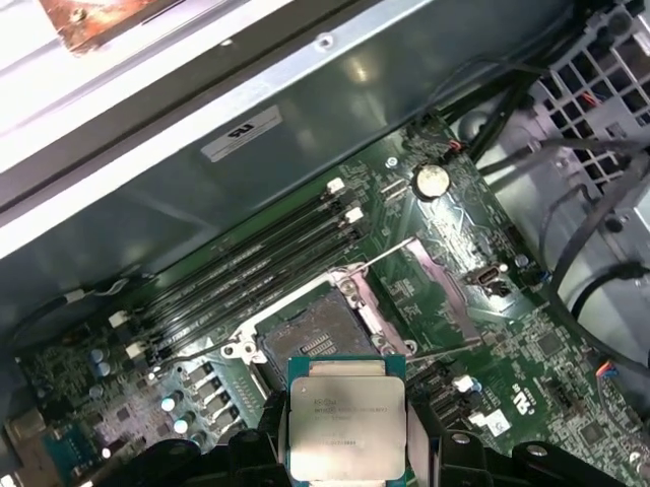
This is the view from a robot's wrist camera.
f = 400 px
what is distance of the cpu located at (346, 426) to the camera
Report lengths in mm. The camera is 148 millimetres from the cpu located at (346, 426).
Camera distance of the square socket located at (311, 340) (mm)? The square socket located at (311, 340) sits about 244 millimetres away.
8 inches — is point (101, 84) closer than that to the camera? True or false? False
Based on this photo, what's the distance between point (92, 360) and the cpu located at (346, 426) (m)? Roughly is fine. That's roughly 0.18 metres.
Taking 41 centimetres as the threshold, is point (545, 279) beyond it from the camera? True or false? False
